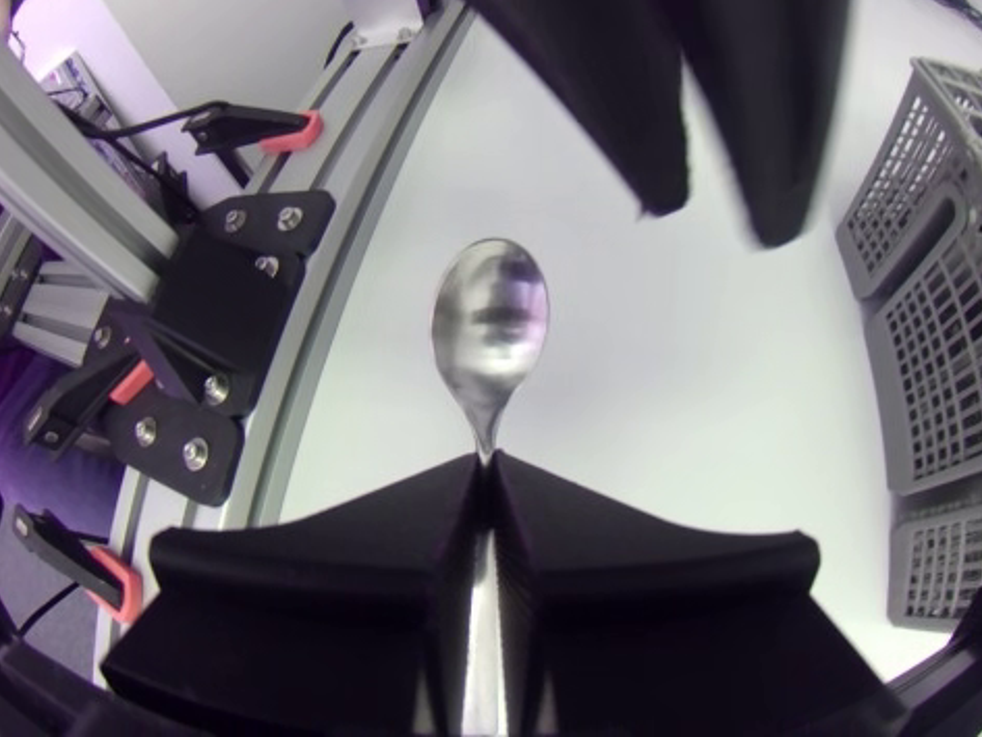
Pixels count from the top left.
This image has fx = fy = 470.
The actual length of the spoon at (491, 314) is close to 4 centimeters.
